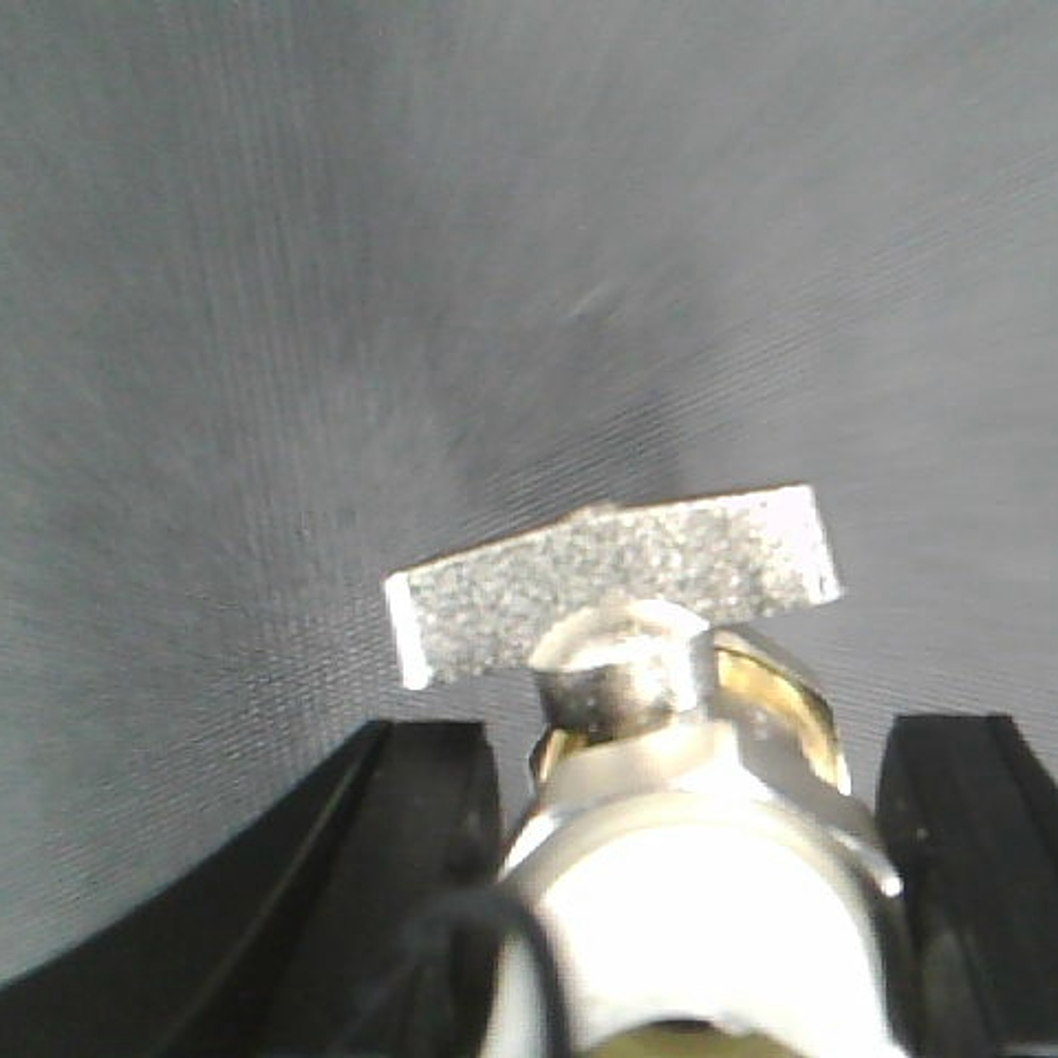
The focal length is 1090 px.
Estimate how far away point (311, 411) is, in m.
0.195
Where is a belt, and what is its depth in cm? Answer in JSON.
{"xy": [1050, 331], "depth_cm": 20.0}
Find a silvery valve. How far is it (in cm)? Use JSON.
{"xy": [697, 884], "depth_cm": 8.7}
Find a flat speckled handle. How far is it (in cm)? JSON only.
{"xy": [620, 578], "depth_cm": 10.8}
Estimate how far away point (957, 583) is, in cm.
20.3
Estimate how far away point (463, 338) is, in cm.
19.5
